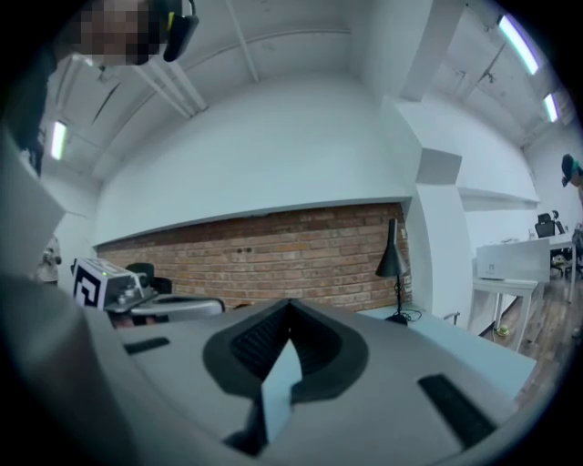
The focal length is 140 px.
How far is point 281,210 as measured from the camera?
78.8cm

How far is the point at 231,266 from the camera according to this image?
0.855 metres

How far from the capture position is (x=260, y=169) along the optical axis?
78.3 centimetres

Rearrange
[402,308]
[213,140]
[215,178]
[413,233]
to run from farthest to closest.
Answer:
1. [213,140]
2. [215,178]
3. [413,233]
4. [402,308]

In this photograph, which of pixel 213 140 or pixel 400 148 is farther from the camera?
pixel 213 140

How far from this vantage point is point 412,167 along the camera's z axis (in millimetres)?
584

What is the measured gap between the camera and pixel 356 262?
765 millimetres

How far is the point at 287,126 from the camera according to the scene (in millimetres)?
817

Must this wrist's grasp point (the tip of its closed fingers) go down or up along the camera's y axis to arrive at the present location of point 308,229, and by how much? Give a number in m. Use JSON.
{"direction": "up", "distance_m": 0.076}

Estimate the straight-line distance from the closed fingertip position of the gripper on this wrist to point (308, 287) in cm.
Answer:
72.8

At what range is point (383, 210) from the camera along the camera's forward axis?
30.91 inches

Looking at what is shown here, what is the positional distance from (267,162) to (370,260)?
87.3 cm

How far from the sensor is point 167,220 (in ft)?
2.754

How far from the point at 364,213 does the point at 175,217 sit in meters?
1.329

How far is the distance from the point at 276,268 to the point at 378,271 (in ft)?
1.827

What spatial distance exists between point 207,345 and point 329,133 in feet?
3.446

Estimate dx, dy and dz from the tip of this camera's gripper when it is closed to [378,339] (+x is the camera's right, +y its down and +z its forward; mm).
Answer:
(45, -6, -60)

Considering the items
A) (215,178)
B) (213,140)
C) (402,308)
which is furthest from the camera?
(213,140)

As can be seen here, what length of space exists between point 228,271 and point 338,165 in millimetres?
969

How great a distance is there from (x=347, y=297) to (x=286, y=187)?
28.96 inches

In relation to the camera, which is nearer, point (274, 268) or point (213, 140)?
point (274, 268)

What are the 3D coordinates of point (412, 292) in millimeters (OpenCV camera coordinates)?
(767, 382, 677)

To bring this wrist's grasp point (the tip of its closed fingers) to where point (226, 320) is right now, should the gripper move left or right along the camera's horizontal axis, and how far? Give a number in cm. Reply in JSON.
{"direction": "left", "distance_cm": 3.2}

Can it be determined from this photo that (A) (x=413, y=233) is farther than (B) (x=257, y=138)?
No

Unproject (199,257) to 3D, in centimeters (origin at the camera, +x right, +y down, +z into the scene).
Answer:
(-70.6, 17.7, 89.7)

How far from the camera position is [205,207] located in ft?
2.615

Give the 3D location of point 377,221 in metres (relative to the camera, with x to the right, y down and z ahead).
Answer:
(0.530, -0.075, 0.781)
